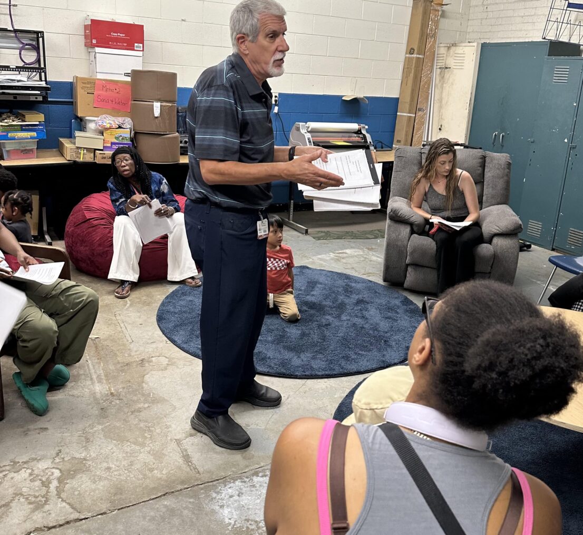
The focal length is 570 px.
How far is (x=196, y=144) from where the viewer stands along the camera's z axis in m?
1.94

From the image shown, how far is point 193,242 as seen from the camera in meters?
2.16

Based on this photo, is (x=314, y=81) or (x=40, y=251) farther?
(x=314, y=81)

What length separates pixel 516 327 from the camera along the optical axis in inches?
32.1

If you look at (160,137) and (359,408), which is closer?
(359,408)

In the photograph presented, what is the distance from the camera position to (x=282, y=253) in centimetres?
355

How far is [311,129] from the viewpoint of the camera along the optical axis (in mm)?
5590

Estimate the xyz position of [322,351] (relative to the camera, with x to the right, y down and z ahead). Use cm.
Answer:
(17, 46, 312)

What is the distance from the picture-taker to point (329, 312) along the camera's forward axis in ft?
12.0

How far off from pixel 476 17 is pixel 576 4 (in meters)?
1.69

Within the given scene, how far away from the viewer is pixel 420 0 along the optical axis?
6219mm

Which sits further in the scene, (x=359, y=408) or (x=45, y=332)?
(x=45, y=332)

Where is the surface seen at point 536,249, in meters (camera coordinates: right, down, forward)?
(2.37, -0.18, 5.55)

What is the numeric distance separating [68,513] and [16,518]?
156mm

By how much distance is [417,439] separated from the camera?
86 cm

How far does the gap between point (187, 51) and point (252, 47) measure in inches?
144

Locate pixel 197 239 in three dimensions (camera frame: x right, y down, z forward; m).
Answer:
(-0.35, -0.11, 2.13)

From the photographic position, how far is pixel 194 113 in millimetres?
2012

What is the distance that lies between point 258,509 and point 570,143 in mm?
4607

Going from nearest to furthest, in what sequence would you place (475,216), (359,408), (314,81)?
(359,408) < (475,216) < (314,81)

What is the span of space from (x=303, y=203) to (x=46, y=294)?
14.1 ft

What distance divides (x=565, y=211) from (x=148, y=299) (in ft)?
12.7

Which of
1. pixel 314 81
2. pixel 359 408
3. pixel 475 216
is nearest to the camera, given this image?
pixel 359 408
